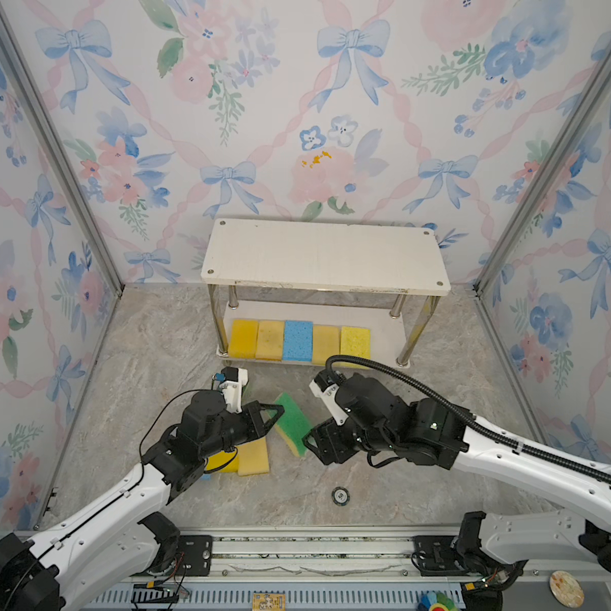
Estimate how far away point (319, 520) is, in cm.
79.8
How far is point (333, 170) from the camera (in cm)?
97.3
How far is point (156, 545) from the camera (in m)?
0.632
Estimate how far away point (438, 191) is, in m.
1.017
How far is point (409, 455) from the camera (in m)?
0.504
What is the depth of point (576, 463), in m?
0.439
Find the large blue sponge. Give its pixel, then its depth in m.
(297, 335), 1.009 m
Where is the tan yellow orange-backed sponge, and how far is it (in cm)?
(270, 334), 100.2 cm
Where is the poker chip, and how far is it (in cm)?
(339, 496), 83.0 cm
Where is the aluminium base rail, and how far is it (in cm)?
(219, 568), 74.4 cm
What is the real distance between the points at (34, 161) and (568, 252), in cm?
127.0
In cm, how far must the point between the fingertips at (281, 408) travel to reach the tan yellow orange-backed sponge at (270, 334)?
26.6
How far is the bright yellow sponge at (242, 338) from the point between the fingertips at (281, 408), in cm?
26.1
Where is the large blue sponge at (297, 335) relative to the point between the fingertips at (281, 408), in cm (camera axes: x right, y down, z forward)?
4.5, -14.5, 22.8
